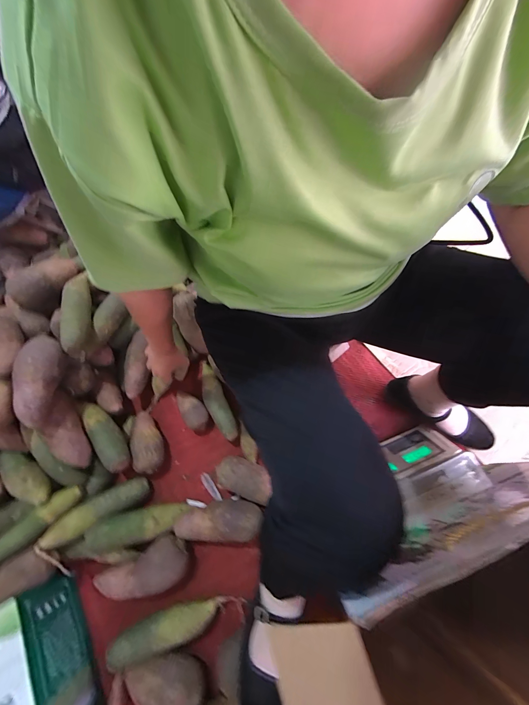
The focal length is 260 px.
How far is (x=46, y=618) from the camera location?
1.512 feet

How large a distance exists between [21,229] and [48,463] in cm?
71.7

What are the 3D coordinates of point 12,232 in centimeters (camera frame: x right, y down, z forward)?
(-75.2, -35.8, 78.7)

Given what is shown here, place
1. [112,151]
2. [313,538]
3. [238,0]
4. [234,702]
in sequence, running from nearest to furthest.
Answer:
[238,0], [112,151], [313,538], [234,702]

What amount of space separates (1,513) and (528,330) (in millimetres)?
989

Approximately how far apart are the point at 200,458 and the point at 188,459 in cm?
3.4

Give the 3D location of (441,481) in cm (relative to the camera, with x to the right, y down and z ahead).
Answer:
(33.2, 24.3, 49.4)

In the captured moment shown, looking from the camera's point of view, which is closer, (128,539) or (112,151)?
(112,151)

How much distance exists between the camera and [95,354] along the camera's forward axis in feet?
2.089

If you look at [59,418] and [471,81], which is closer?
[471,81]

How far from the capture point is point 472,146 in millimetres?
182

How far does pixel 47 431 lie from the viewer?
50.7cm

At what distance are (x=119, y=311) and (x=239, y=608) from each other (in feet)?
2.235

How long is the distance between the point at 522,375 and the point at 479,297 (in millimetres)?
116

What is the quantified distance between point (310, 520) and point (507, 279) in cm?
37.8

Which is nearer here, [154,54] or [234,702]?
[154,54]

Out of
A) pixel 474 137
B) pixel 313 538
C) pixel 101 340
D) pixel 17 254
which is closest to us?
pixel 474 137

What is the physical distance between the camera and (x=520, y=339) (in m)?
0.327

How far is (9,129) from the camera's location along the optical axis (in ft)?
2.239

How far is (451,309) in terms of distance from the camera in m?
0.405

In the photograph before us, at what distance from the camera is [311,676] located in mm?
231

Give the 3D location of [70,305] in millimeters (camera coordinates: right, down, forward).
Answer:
(-426, -103, 580)

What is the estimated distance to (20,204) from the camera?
0.786m
